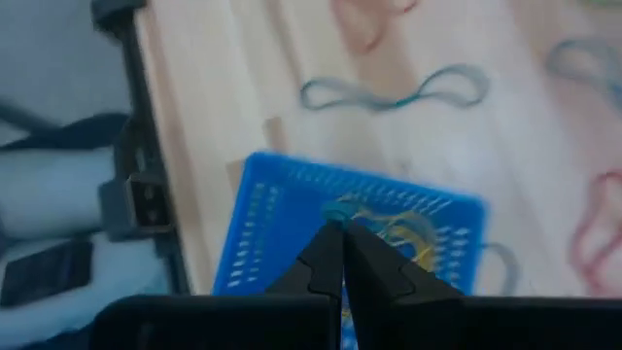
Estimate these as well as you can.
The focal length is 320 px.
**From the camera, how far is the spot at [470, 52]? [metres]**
0.259 metres.

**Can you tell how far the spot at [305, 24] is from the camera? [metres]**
0.284 metres.

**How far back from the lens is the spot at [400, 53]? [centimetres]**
26.7 centimetres.

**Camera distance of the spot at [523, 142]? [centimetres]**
24.3 centimetres.

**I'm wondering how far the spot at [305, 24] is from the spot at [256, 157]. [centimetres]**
14.8 centimetres.

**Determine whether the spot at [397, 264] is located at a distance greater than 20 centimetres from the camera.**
No.

